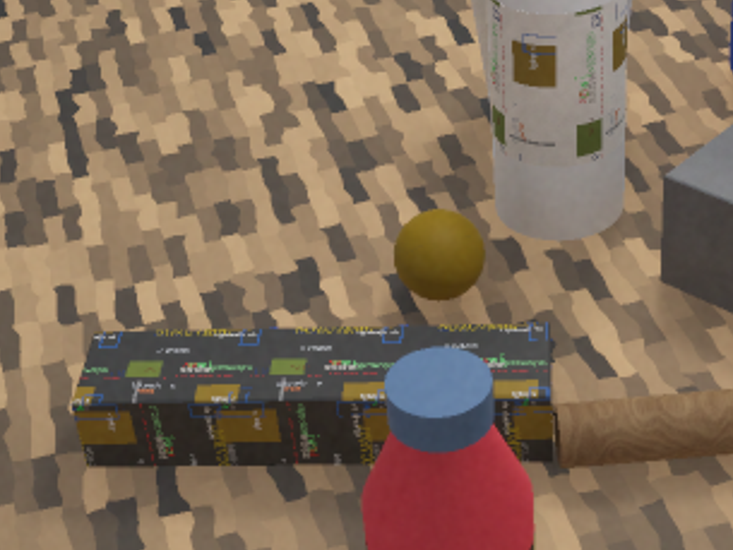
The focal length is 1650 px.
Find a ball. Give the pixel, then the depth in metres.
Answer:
(438, 255), 0.697 metres

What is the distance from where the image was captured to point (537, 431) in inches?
24.63

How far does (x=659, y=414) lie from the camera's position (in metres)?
0.62

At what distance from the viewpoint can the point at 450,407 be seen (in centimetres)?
44.8

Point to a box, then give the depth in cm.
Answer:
(289, 392), 62.9 cm

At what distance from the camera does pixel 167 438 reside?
2.108 feet

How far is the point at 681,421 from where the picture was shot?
615mm

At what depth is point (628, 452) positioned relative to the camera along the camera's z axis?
2.027 feet

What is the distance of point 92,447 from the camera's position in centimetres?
64.9

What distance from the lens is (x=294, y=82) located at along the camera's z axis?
34.86 inches
